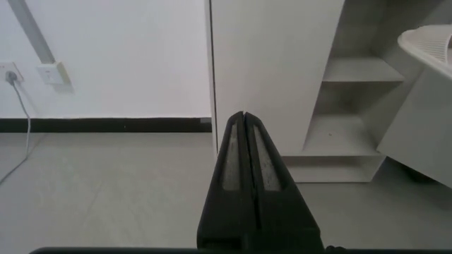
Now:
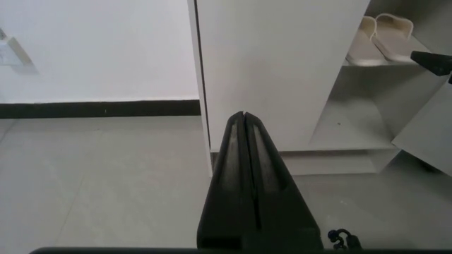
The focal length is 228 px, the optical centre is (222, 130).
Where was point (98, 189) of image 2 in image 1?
[117, 192]
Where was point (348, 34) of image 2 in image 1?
[325, 55]
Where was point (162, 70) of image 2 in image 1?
[178, 91]
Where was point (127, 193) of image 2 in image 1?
[143, 195]
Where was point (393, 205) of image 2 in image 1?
[383, 209]
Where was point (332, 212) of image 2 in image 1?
[328, 214]
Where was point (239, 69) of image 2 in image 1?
[243, 82]
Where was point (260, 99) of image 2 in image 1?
[261, 107]
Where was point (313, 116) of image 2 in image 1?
[305, 123]
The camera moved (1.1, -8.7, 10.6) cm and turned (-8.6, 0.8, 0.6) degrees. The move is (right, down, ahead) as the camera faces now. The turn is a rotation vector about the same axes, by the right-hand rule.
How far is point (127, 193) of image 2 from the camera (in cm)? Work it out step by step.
Same point in image 1: (143, 195)
Lens distortion: small
Without the rotation = (143, 195) rotated by (8.6, -0.8, -0.6) degrees = (142, 160)
Parallax in y = 160 - 193 = -33 px
Pixels from centre = 160 - 130 = 30 px
Depth = (focal length * move down - pixels from centre * move ahead) / parallax = (228 * (-8.7) - 30 * 10.6) / (-33) = (-1983.6 - 318) / (-33) = -2301.6 / (-33) = 69.7 cm
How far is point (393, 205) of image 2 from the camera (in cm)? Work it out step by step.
Same point in image 1: (383, 209)
Lens distortion: small
Without the rotation = (383, 209) rotated by (8.6, -0.8, -0.6) degrees = (373, 170)
Parallax in y = 170 - 205 = -35 px
Pixels from centre = 170 - 130 = 40 px
Depth = (focal length * move down - pixels from centre * move ahead) / parallax = (228 * (-8.7) - 40 * 10.6) / (-35) = (-1983.6 - 424) / (-35) = -2407.6 / (-35) = 68.8 cm
